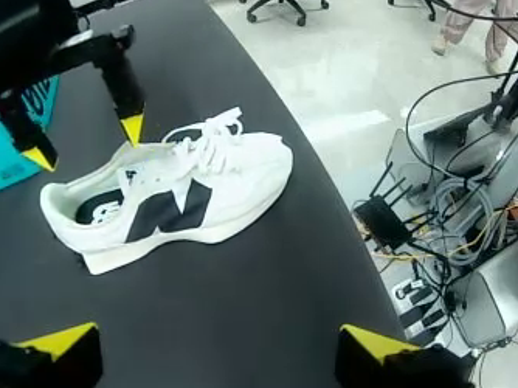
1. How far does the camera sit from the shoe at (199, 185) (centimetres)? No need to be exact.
The camera is 34cm from the shoe at (199, 185).
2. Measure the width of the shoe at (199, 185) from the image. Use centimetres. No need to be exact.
I'd estimate 11cm.
